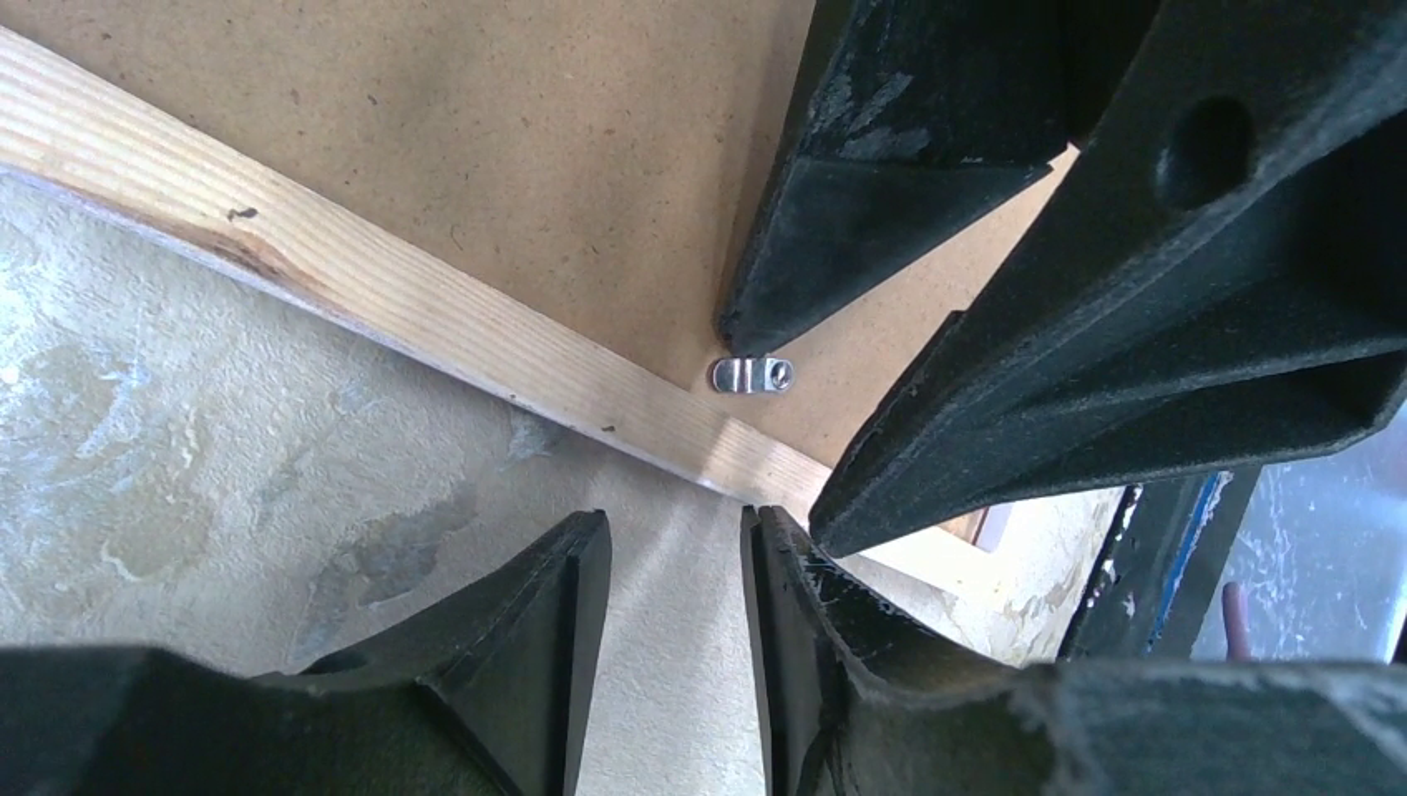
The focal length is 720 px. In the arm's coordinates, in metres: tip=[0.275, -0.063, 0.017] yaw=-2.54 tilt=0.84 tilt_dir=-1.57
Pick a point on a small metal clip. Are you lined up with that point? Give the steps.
Small metal clip: pixel (745, 373)
Spot straight below the gripper: (646, 508)
Error right in the image: about 0.020 m
Error up in the image: about 0.030 m
Image right, in the arm's axes = (cos(yaw), sin(yaw)) = (cos(-2.54), sin(-2.54)) = (-0.824, -0.566)
Image up, in the arm's axes = (-sin(yaw), cos(yaw)) = (0.566, -0.824)
Move = error right * image right + error up * image up = 0.020 * (-0.824, -0.566) + 0.030 * (0.566, -0.824) = (0.001, -0.036) m
New position = tip + move = (0.275, -0.063) + (0.001, -0.036) = (0.276, -0.099) m
Length of the move = sqrt(0.001^2 + (-0.036)^2) = 0.036 m
Lined up (within 0.02 m)? 0.036 >= 0.02, so no
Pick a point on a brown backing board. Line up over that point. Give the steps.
Brown backing board: pixel (540, 133)
Spot straight below the gripper: (646, 508)
Error right in the image: about -0.026 m
Error up in the image: about 0.075 m
Image right, in the arm's axes = (cos(yaw), sin(yaw)) = (cos(-2.54), sin(-2.54)) = (-0.824, -0.566)
Image up, in the arm's axes = (-sin(yaw), cos(yaw)) = (0.566, -0.824)
Move = error right * image right + error up * image up = -0.026 * (-0.824, -0.566) + 0.075 * (0.566, -0.824) = (0.064, -0.047) m
New position = tip + move = (0.275, -0.063) + (0.064, -0.047) = (0.339, -0.110) m
Length of the move = sqrt(0.064^2 + (-0.047)^2) = 0.079 m
Lined up before moving (within 0.02 m)? 0.079 >= 0.02, so no
